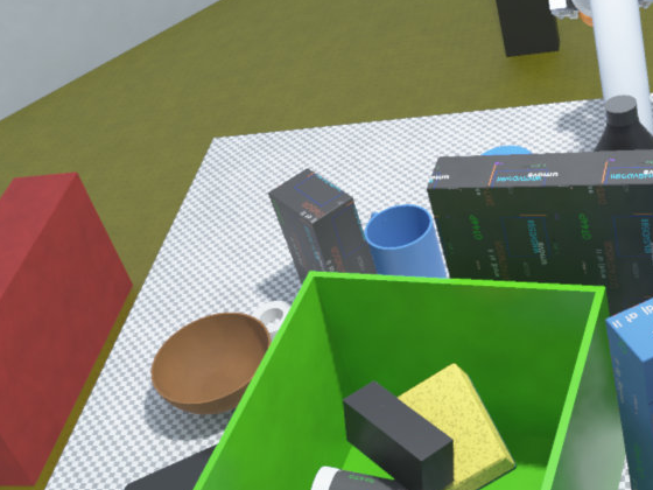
Query: does the mug at (x=401, y=232) sit closer to the lens than the sponge at (x=467, y=431) does
Write 1 for yes and 0 for no.
Result: 0
Query: How far away from the viewer does the bowl at (x=210, y=362) sit?
Result: 140.5 centimeters.
Query: How much distance separates the camera from the block at (x=399, y=441)?
Result: 97.9 centimeters.
Query: Tell me the distance from the camera to the surface at (x=538, y=438).
Result: 118.6 centimeters.
Query: Which one's further back, the surface at (x=244, y=336) or the surface at (x=507, y=229)?
Result: The surface at (x=244, y=336).
Query: Is the surface at (x=398, y=259) farther from the camera than the surface at (x=457, y=404), or is it the other way around?
Result: The surface at (x=398, y=259).
Query: Estimate depth: the surface at (x=511, y=354).
Result: 111.6 centimeters.
